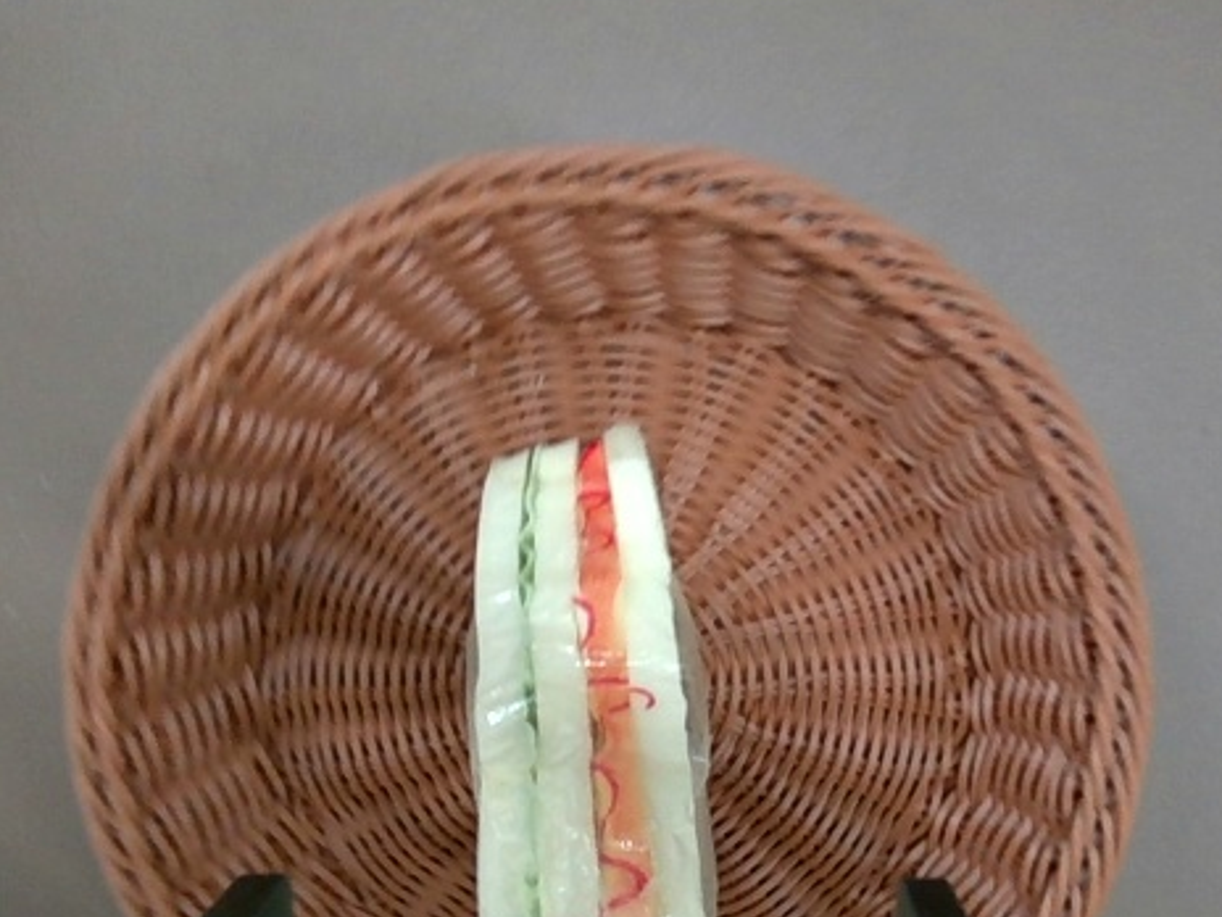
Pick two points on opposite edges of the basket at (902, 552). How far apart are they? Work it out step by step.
Actual size ≈ 29.0 cm
Opposite edges: (67, 665), (1146, 665)
Size in pixels = 1146 − 67 = 1079 px
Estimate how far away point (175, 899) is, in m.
0.286
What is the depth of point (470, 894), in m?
0.324
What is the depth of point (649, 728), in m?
0.212
